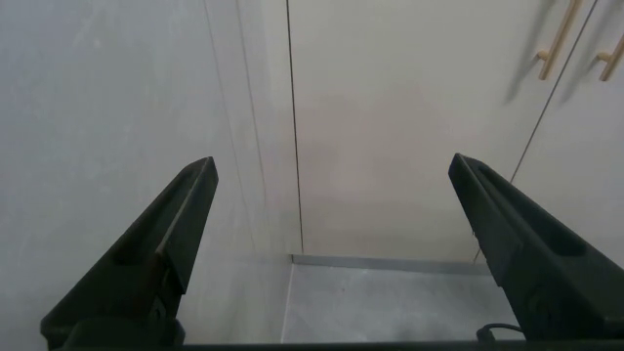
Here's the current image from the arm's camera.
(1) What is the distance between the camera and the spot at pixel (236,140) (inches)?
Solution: About 13 inches
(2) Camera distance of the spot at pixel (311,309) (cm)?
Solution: About 74 centimetres
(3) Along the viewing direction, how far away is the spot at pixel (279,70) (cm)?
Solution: About 46 centimetres
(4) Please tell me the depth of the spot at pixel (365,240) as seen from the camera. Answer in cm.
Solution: About 68 centimetres
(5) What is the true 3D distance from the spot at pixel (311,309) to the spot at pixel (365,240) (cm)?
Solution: About 22 centimetres
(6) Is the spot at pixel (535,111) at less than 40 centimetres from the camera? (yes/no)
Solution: No
